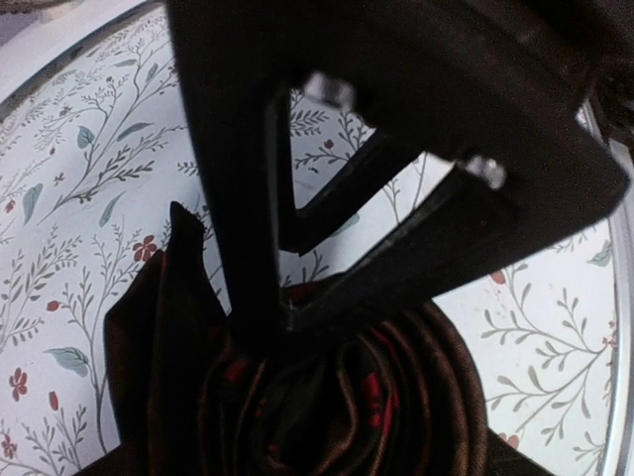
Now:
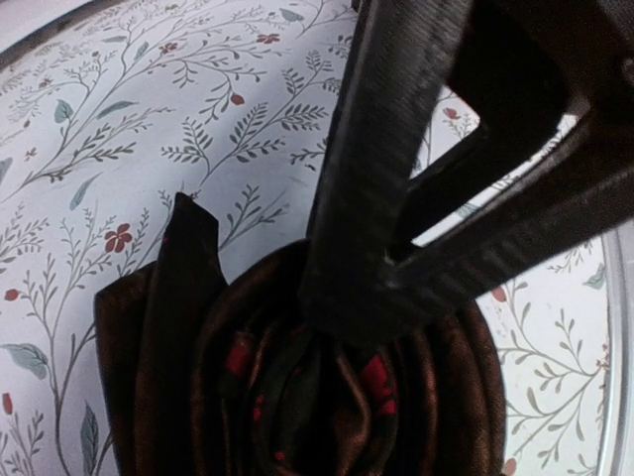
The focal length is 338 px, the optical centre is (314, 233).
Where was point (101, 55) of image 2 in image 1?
[115, 79]
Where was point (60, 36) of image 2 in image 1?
[74, 63]
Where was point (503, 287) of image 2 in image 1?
[501, 271]
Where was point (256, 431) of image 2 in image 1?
moved
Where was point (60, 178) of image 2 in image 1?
[89, 199]
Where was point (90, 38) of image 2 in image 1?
[102, 63]
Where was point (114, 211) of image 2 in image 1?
[139, 225]
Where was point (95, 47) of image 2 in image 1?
[108, 72]
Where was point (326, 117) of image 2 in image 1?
[326, 121]
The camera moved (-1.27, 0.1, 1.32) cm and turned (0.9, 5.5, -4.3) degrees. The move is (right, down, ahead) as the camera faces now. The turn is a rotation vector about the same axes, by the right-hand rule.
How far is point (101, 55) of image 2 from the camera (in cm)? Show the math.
Same point in image 1: (115, 79)
Lens distortion: too large to triangulate
Estimated depth ≈ 20.7 cm
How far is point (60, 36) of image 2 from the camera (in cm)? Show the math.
Same point in image 1: (74, 63)
Lens distortion: too large to triangulate
Estimated depth ≈ 22.9 cm
